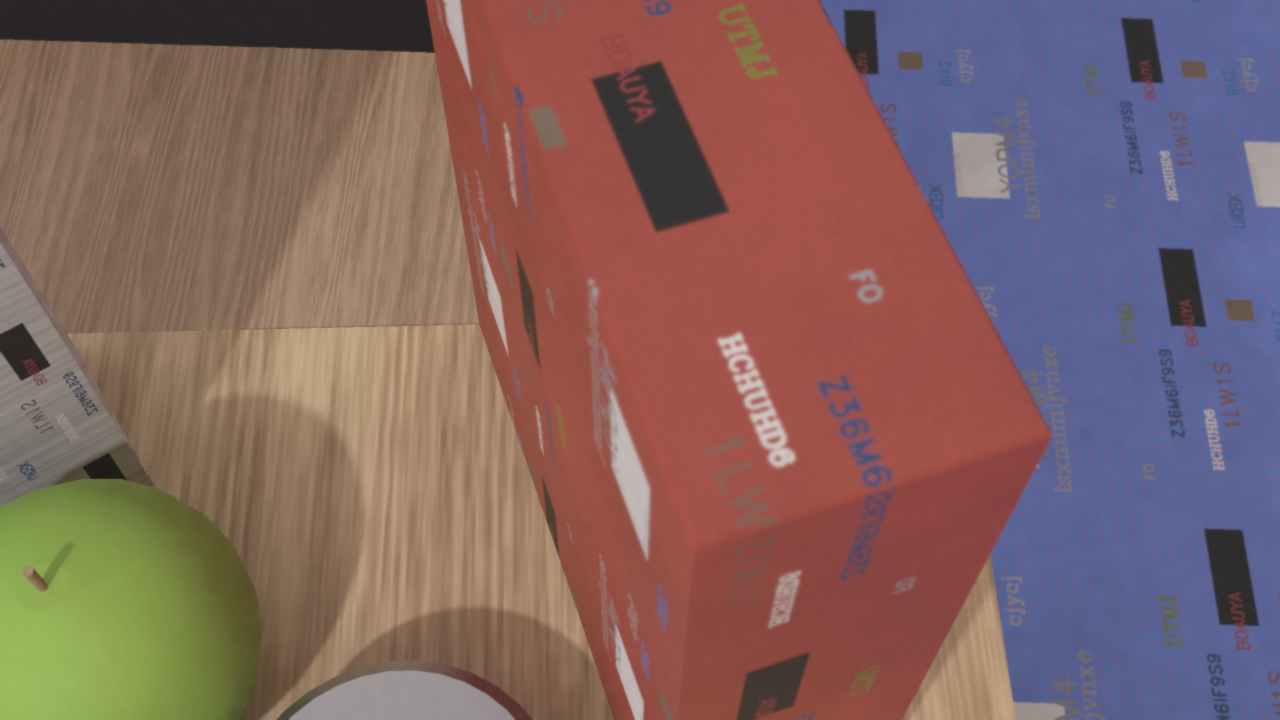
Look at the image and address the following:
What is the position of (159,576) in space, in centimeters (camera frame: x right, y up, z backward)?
(-11.6, -5.2, -36.7)

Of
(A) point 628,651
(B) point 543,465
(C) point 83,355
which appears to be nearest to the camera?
(A) point 628,651

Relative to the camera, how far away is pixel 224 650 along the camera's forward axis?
376 millimetres

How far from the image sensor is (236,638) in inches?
14.99

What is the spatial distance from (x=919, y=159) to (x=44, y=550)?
1.08m

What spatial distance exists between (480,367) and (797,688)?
0.21 m

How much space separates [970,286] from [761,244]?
0.110ft

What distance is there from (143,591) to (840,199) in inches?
8.15

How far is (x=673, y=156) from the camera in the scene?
0.25 meters

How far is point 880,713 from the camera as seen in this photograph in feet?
1.12

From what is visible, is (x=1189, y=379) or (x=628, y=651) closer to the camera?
(x=628, y=651)

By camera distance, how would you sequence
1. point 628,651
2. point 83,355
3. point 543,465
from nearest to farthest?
1. point 628,651
2. point 543,465
3. point 83,355

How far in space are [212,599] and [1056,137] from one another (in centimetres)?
112.6

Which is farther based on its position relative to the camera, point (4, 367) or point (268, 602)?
point (268, 602)

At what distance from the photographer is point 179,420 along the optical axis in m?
0.47

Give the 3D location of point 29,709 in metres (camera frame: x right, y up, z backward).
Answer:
(-0.141, -0.081, -0.352)

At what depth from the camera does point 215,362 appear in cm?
47.9

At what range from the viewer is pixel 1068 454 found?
3.955 ft

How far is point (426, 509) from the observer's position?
0.45m

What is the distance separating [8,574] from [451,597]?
0.12m

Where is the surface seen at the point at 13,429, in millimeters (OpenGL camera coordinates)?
(-162, -18, -395)

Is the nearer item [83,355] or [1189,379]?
[83,355]

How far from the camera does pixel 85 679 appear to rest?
1.161 ft
